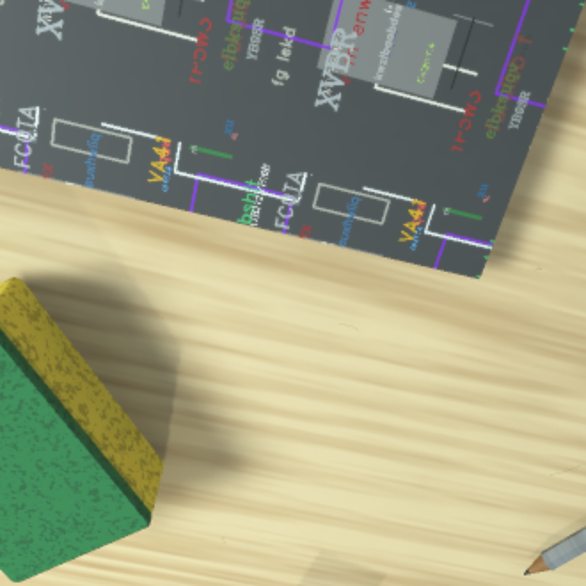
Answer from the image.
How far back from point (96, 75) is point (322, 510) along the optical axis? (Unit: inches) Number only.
3.7

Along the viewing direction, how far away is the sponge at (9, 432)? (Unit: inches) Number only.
12.2

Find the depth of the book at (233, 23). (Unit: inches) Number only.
10.8

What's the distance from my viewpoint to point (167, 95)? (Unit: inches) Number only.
11.2

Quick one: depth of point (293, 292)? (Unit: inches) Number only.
12.9

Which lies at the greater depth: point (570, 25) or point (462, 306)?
point (462, 306)

